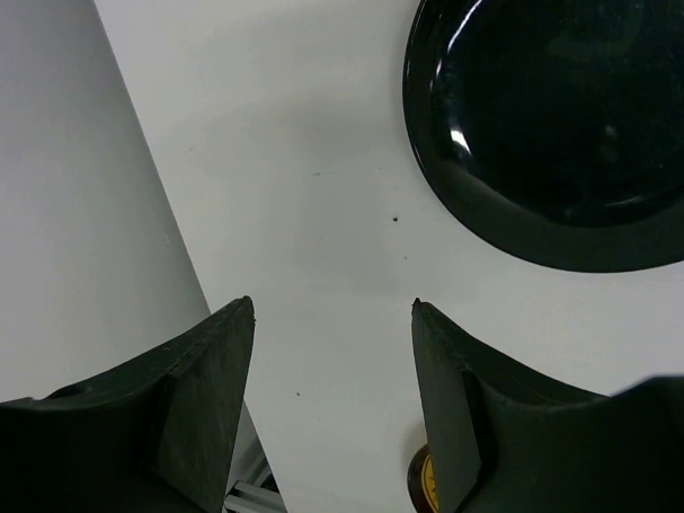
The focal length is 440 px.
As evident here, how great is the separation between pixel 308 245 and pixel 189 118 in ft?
0.349

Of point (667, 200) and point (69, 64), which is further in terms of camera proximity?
point (69, 64)

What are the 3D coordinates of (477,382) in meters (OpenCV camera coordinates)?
(0.024, 0.023, 0.078)

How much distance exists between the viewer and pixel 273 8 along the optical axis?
0.217 m

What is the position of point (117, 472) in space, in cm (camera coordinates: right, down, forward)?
(-3.2, 3.1, 6.3)

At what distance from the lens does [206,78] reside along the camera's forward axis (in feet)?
0.832

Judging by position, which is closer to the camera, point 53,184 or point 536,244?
point 536,244

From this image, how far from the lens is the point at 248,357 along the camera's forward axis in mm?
141

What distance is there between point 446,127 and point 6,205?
299 millimetres

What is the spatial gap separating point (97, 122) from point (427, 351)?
0.354m

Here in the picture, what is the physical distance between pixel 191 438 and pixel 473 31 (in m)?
0.179

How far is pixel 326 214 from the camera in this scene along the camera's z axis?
0.257 m

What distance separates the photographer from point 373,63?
207 mm

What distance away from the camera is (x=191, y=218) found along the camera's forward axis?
0.310 m

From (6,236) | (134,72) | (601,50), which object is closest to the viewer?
(601,50)

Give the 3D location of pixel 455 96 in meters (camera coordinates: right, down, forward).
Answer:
(0.050, -0.071, 0.192)

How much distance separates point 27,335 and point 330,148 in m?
0.262

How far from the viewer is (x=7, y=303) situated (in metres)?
0.308

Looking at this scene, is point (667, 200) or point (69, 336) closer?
point (667, 200)

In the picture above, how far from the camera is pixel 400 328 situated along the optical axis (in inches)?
10.62

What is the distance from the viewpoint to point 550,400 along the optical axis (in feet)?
0.208

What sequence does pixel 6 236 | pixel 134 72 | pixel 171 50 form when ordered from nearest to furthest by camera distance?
pixel 171 50 → pixel 134 72 → pixel 6 236

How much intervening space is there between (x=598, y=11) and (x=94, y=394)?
19.6 cm
